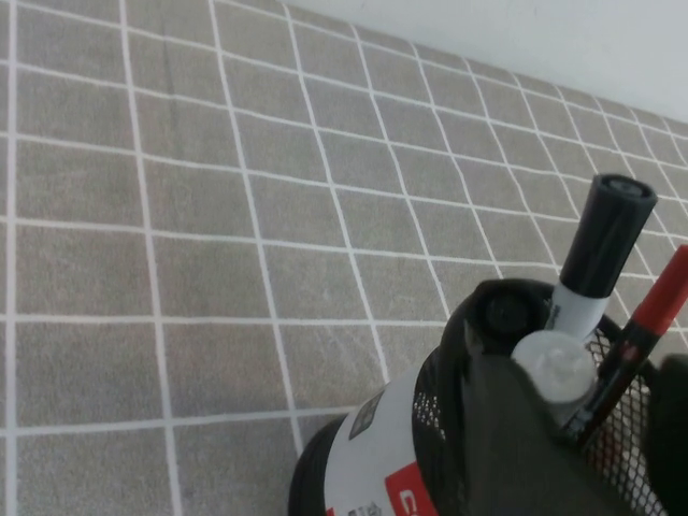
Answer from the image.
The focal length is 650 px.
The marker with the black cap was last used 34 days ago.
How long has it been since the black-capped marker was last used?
34 days

Quick check: how far is pixel (521, 448) from the red pen at (656, 306)?
Pixel (521, 448) and the red pen at (656, 306) sit about 12.7 cm from each other.

Of the red pen at (656, 306) and pixel (500, 478), which lies nearer to the camera?
Of the red pen at (656, 306) and pixel (500, 478), the one in front from the camera's view is pixel (500, 478).

what's the gap in depth from pixel (667, 482) to pixel (347, 470)
Pixel (347, 470) sits deeper in the scene than pixel (667, 482), by 8.8 cm.

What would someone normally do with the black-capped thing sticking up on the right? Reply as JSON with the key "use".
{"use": "writing or drawing"}

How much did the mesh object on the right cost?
The photo doesn't show what it cost, so I can't tell.

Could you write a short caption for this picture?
Markers stand in a black mesh object beside a grey surface crossed by a grid of white lines.

Which one is closer up, pixel (521, 448) or the point at (366, 452)?
Of pixel (521, 448) and the point at (366, 452), the camera is closer to pixel (521, 448).

